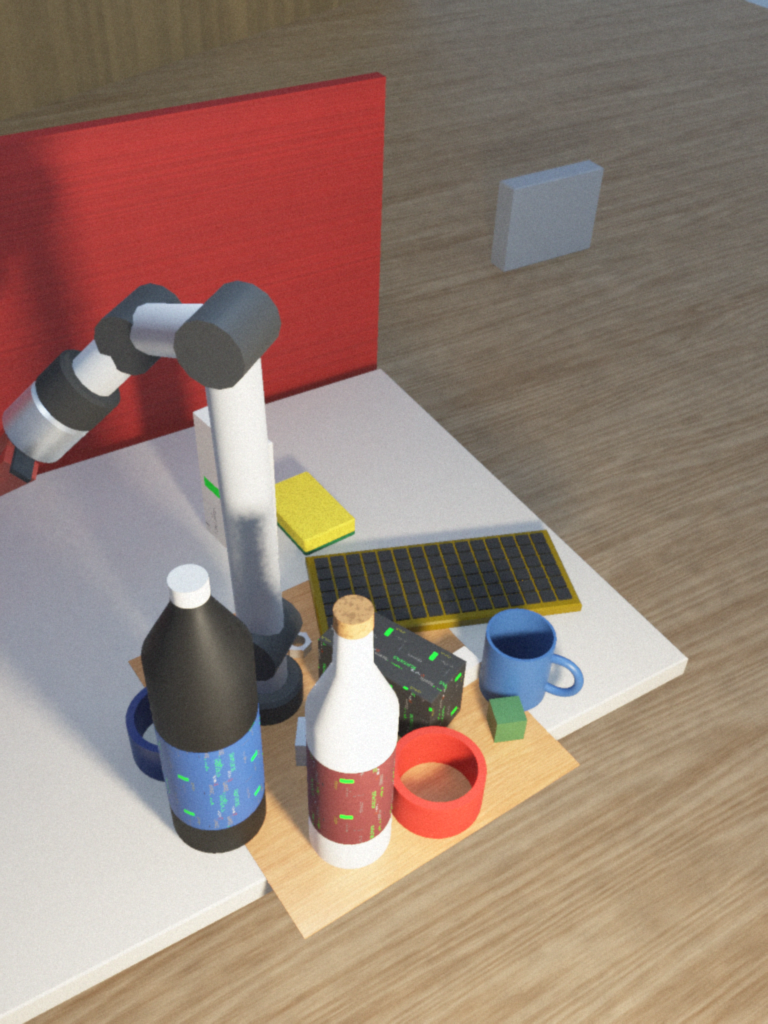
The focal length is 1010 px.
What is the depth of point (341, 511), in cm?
123.9
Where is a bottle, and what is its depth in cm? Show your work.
Position in the image: (206, 716)
Edges: (152, 713), (257, 704)
Apparent size = √((257 − 152)² + (713 − 704)²) = 105 px
Real size ≈ 8.3 cm
Depth = focal length × real size / apparent size = 1010 × 8.3 / 105 = 79.8 cm
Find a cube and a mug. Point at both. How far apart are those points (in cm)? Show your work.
Cube: pixel (506, 719), depth ≈ 100.3 cm
Mug: pixel (523, 674), depth ≈ 100.8 cm
Offset across the image ≈ 4.7 cm
Depth offset = 100.8 − 100.3 = 0.5 cm
Total distance = √(offset across the image² + depth offset²) = √(4.7² + 0.5²) = 4.7 cm
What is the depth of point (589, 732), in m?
1.822
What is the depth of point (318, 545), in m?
1.216
